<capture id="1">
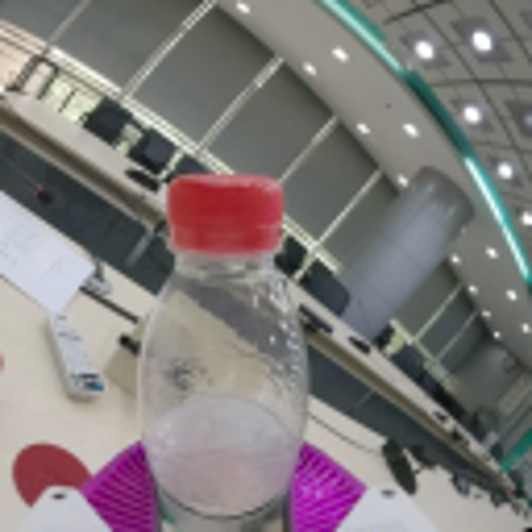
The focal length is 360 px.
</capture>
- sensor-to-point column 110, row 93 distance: 4.1 meters
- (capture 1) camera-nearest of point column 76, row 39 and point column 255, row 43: Point column 76, row 39
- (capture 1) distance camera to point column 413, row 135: 4.1 meters
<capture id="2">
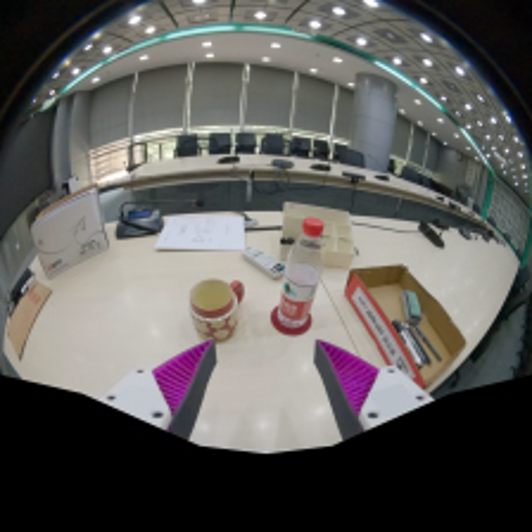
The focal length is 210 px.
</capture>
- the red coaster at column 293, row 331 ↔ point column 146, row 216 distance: 0.7 meters
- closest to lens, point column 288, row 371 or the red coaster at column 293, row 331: Point column 288, row 371
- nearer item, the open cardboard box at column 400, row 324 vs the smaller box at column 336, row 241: The open cardboard box
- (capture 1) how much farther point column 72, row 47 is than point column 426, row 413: 1.0 meters
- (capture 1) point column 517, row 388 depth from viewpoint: 6.3 meters
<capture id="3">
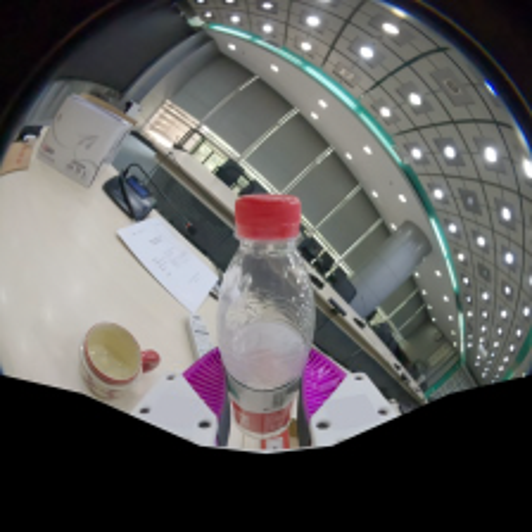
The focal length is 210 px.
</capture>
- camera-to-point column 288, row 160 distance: 4.5 meters
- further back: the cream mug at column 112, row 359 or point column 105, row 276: Point column 105, row 276
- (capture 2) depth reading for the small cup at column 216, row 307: 0.3 meters
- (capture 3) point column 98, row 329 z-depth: 0.2 meters
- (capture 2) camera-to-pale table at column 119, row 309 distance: 0.4 meters
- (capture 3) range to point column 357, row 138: 3.2 meters
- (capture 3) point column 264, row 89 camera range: 3.6 meters
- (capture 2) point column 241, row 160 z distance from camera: 1.9 meters
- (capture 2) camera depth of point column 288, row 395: 0.3 meters
